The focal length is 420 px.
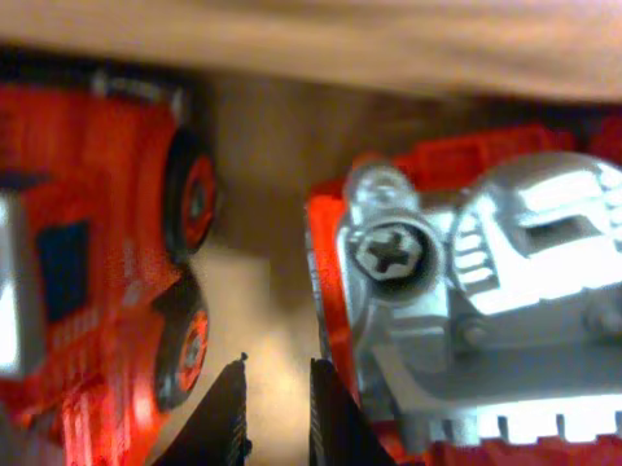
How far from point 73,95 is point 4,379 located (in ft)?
0.184

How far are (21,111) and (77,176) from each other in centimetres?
1.7

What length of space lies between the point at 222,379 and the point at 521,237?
0.194ft

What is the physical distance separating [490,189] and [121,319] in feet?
0.255

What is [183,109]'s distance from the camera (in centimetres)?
10.7

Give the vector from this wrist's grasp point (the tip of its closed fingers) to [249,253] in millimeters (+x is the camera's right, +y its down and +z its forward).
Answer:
(-8, -28, 32)

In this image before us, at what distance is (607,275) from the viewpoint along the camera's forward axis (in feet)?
0.242

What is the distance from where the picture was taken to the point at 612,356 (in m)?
0.078

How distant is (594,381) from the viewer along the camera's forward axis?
0.074 meters

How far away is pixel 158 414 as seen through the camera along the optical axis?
10.4 centimetres

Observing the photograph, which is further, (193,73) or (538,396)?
(193,73)

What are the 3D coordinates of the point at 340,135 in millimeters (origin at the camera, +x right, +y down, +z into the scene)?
(8, -27, 116)

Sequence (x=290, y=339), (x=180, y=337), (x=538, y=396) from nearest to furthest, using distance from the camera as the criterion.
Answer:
(x=538, y=396)
(x=180, y=337)
(x=290, y=339)

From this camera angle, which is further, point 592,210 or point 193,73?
point 193,73

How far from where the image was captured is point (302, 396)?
5.46 inches

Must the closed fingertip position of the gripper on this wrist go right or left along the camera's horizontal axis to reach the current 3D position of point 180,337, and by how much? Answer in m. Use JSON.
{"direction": "left", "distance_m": 0.025}

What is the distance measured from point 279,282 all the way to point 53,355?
0.224 feet

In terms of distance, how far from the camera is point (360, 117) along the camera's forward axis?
4.48 inches

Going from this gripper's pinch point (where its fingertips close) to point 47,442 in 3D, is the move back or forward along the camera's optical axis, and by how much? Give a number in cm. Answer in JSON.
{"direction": "back", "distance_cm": 2.0}

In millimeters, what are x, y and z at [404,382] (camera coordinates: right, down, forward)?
(16, 26, 76)

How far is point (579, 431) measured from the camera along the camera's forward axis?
7.4 cm

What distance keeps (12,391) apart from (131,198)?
42mm

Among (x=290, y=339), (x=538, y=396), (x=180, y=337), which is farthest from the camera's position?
(x=290, y=339)

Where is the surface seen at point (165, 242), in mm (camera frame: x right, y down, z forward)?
(-35, 2, 97)

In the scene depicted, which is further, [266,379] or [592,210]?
[266,379]

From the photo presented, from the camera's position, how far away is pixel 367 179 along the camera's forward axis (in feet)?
0.256

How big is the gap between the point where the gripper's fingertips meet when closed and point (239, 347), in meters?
0.043
